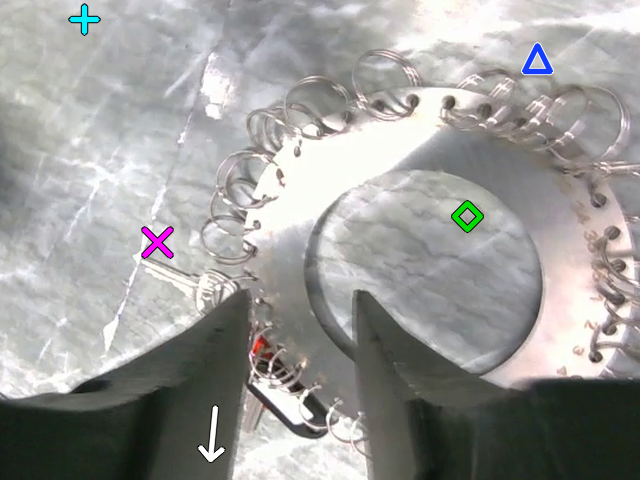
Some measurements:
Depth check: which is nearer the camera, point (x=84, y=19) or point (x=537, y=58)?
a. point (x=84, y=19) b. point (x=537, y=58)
b.
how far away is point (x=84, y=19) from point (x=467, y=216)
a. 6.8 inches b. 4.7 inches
a.
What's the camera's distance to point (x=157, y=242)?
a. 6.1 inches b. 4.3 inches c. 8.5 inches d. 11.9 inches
c.
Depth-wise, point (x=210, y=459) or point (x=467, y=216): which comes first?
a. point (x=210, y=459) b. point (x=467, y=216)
a.
